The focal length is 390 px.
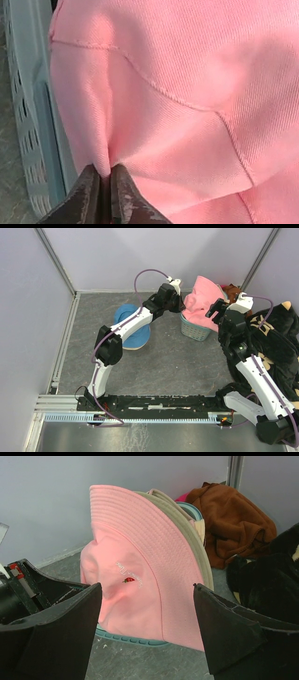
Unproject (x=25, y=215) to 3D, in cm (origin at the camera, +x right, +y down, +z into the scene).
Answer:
(-10.1, 8.5, 30.2)

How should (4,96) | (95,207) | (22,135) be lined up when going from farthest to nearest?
(4,96), (22,135), (95,207)

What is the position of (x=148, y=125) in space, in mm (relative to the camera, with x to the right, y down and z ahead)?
(-1, 4, 122)

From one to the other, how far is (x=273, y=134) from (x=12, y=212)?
236mm

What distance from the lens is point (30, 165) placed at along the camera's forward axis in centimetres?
26.2

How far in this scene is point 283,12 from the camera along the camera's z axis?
112 millimetres

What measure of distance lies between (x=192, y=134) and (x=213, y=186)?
27 millimetres

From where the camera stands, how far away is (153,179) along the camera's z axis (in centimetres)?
14.0

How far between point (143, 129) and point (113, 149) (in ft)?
0.049

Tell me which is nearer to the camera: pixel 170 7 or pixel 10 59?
pixel 170 7

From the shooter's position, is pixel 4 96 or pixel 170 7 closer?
pixel 170 7

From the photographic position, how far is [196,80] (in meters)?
0.116

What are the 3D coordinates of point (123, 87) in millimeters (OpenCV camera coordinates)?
(-8, -8, 121)

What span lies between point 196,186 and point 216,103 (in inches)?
1.43

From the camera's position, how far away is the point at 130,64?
116 mm

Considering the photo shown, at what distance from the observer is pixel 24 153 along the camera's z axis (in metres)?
0.279

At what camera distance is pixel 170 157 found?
0.444 feet

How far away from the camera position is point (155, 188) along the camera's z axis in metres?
0.143

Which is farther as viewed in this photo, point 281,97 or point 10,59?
point 10,59

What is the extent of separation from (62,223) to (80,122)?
0.154 feet

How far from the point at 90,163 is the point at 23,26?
0.083 meters

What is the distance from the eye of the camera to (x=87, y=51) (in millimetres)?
117

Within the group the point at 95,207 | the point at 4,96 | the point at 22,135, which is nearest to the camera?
the point at 95,207
